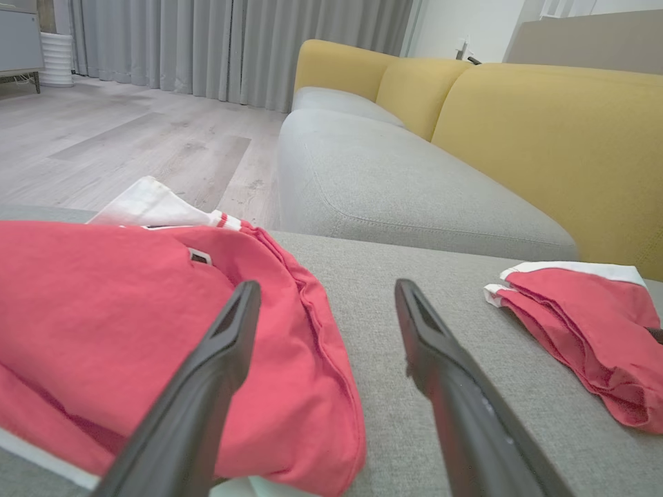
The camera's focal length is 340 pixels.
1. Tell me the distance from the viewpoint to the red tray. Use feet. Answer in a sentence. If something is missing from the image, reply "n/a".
n/a
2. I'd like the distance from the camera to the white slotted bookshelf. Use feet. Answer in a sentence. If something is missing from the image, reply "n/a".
n/a
